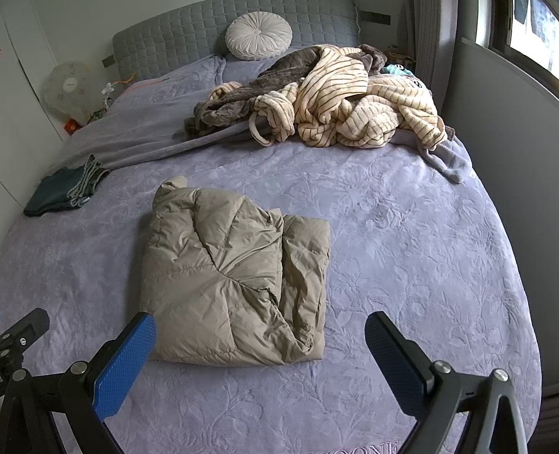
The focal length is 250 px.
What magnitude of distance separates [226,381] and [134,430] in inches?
7.09

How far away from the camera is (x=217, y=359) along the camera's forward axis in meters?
0.265

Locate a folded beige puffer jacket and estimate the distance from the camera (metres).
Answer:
(234, 279), 0.321 metres

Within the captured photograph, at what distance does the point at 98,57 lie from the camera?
1.039 meters

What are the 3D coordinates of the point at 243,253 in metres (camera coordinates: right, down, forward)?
(-0.051, 0.038, 0.353)

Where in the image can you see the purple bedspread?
(408, 243)

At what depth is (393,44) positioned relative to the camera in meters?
1.203

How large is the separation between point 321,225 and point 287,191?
16.5 cm

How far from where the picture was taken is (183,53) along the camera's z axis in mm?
1203

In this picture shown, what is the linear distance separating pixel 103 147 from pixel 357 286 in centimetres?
94.3

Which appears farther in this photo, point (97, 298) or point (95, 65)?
point (95, 65)

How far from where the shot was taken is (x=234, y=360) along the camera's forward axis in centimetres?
26.6

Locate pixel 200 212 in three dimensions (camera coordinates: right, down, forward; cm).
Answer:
(-12.8, -2.4, 38.9)

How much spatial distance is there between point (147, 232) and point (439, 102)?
5.173 feet

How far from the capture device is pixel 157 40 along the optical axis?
1079 millimetres

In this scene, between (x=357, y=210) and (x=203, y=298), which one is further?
(x=357, y=210)

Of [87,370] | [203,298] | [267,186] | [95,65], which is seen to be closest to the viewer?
[87,370]

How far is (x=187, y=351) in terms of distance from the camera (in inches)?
10.52

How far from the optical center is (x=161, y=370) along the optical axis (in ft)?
1.002
